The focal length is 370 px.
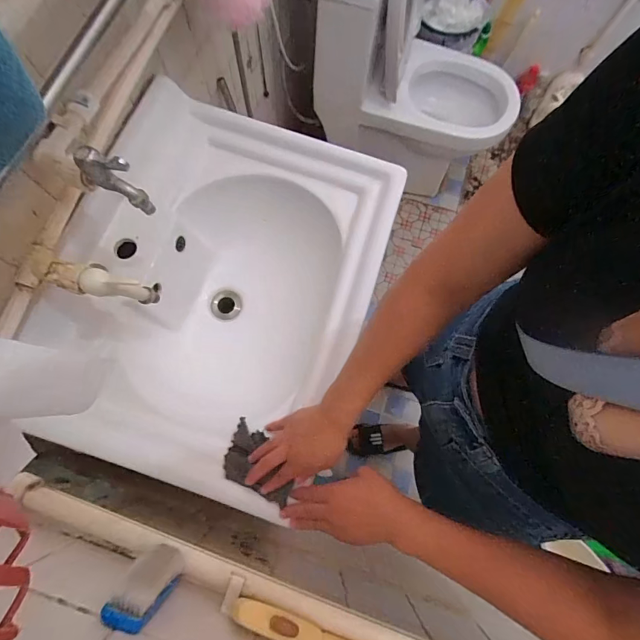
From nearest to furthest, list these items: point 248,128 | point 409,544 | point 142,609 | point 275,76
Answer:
point 142,609 < point 409,544 < point 248,128 < point 275,76

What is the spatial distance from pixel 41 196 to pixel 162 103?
271 millimetres

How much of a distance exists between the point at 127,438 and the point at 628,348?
1.838 ft

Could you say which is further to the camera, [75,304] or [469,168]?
[469,168]

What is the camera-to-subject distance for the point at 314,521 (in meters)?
0.465

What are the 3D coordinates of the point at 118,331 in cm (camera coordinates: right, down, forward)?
(-32.4, 1.9, 59.7)

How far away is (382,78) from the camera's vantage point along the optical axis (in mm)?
1443

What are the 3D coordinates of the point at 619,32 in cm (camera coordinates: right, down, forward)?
(109.7, -105.5, 136.5)

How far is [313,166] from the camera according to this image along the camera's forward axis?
0.669m

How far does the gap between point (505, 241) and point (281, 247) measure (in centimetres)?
50.1

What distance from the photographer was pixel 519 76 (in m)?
1.599

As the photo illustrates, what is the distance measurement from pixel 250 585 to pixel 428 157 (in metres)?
1.326

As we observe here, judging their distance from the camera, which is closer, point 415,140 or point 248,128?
point 248,128

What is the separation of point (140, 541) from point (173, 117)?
2.135ft

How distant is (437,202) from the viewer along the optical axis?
1.619 metres

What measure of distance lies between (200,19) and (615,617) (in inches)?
36.46

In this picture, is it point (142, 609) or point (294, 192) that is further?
point (294, 192)

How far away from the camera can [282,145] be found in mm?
666

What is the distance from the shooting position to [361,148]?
1.253 meters

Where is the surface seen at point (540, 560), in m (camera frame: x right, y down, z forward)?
(0.196, 0.213, 0.330)

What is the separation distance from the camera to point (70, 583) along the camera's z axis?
33.6cm

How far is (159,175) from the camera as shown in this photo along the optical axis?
2.091ft

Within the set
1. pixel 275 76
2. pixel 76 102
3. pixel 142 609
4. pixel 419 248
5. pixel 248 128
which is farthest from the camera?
pixel 419 248
